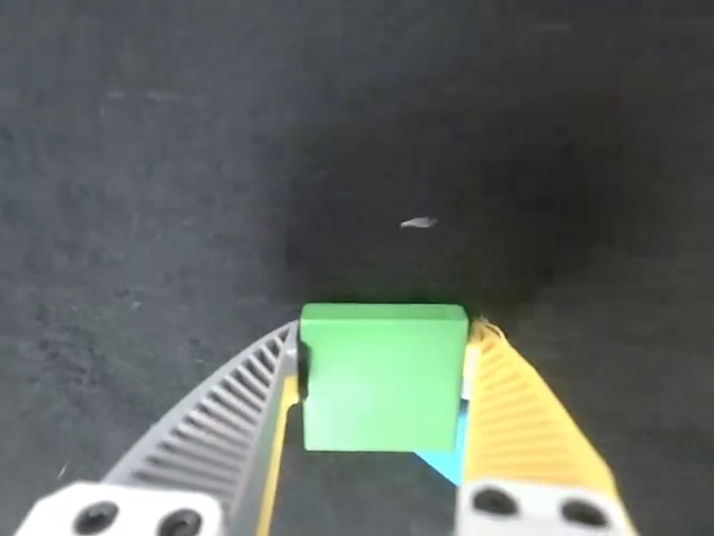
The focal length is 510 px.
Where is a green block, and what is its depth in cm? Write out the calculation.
Location: (383, 379)
Endpoints: (308, 377), (461, 377)
Size in pixels = 461 - 308 = 153 px
Physical size: about 3.4 cm
Depth = focal length * physical size / size in pixels = 510 * 3.4 / 153 = 11.3 cm
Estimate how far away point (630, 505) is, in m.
0.167
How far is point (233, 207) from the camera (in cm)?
10.8
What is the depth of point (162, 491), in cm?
7.3
